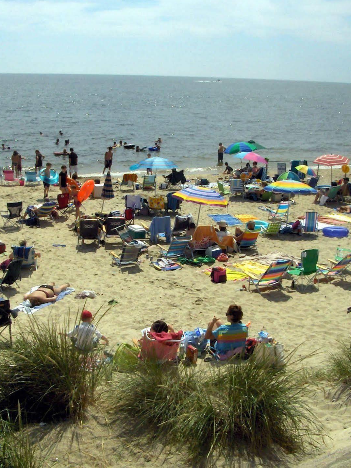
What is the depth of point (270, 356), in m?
5.289
